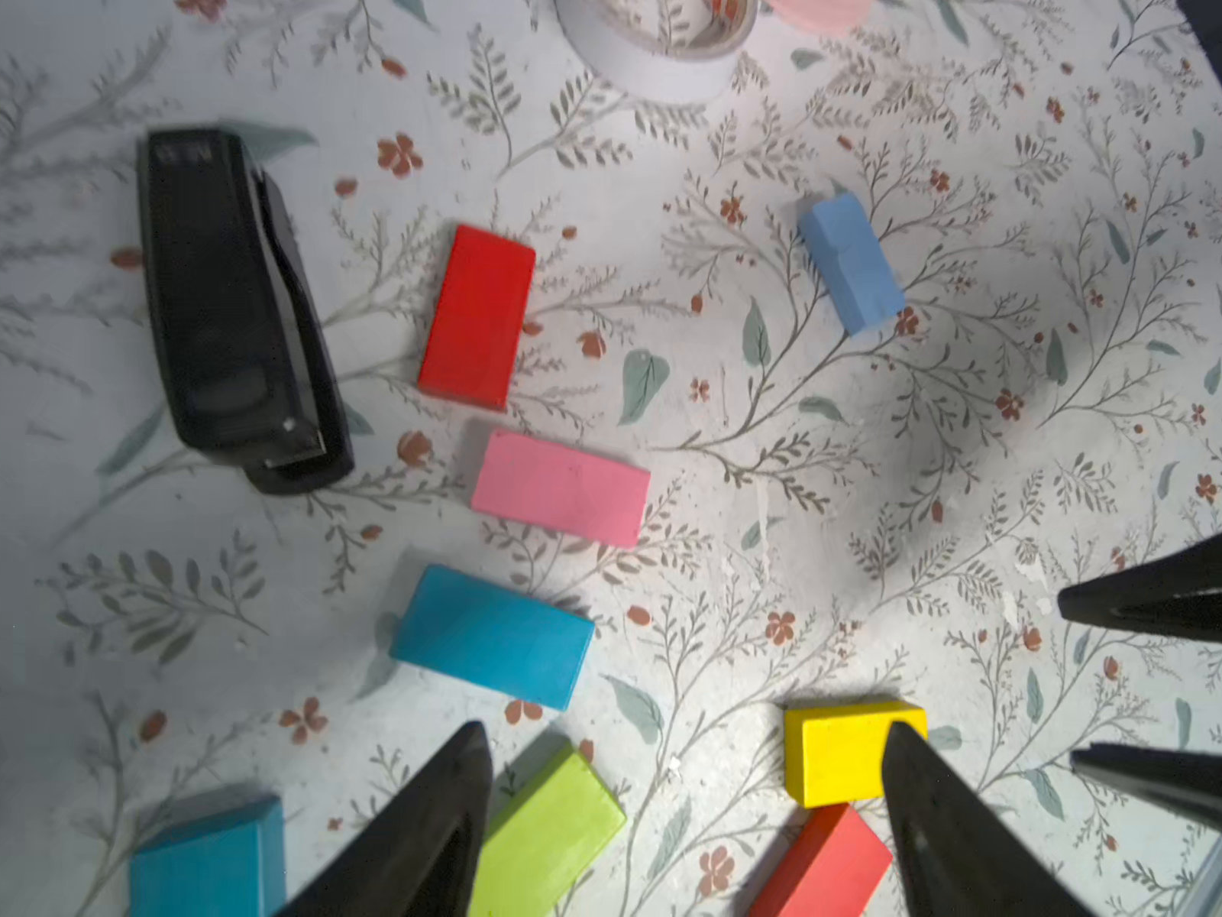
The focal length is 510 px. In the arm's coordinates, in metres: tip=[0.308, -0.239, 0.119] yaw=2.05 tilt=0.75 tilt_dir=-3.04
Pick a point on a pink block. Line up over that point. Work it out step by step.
Pink block: at (561, 486)
Spot straight below the gripper: (592, 662)
Error right in the image: about -0.016 m
Error up in the image: about 0.060 m
Image right, in the arm's axes = (cos(yaw), sin(yaw)) = (cos(2.05), sin(2.05)) = (-0.461, 0.887)
Image up, in the arm's axes = (-sin(yaw), cos(yaw)) = (-0.887, -0.461)
Move = error right * image right + error up * image up = -0.016 * (-0.461, 0.887) + 0.060 * (-0.887, -0.461) = (-0.046, -0.042) m
New position = tip + move = (0.308, -0.239) + (-0.046, -0.042) = (0.262, -0.281) m
Distance to move = sqrt((-0.046)^2 + (-0.042)^2) = 0.062 m
Already lined up (within 0.02 m)? 0.062 >= 0.02, so no
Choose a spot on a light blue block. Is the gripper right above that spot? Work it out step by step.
Light blue block: at (851, 262)
Spot straight below the gripper: (592, 662)
Error right in the image: about 0.114 m
Error up in the image: about 0.168 m
Image right, in the arm's axes = (cos(yaw), sin(yaw)) = (cos(2.05), sin(2.05)) = (-0.461, 0.887)
Image up, in the arm's axes = (-sin(yaw), cos(yaw)) = (-0.887, -0.461)
Move = error right * image right + error up * image up = 0.114 * (-0.461, 0.887) + 0.168 * (-0.887, -0.461) = (-0.202, 0.024) m
New position = tip + move = (0.308, -0.239) + (-0.202, 0.024) = (0.106, -0.215) m
Distance to move = sqrt((-0.202)^2 + 0.024^2) = 0.203 m
Lined up (within 0.02 m)? 0.203 >= 0.02, so no
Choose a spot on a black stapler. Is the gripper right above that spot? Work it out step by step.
Black stapler: at (229, 310)
Spot straight below the gripper: (592, 662)
Error right in the image: about -0.109 m
Error up in the image: about 0.095 m
Image right, in the arm's axes = (cos(yaw), sin(yaw)) = (cos(2.05), sin(2.05)) = (-0.461, 0.887)
Image up, in the arm's axes = (-sin(yaw), cos(yaw)) = (-0.887, -0.461)
Move = error right * image right + error up * image up = -0.109 * (-0.461, 0.887) + 0.095 * (-0.887, -0.461) = (-0.034, -0.140) m
New position = tip + move = (0.308, -0.239) + (-0.034, -0.140) = (0.274, -0.379) m
Distance to move = sqrt((-0.034)^2 + (-0.140)^2) = 0.144 m
Lined up (within 0.02 m)? 0.144 >= 0.02, so no
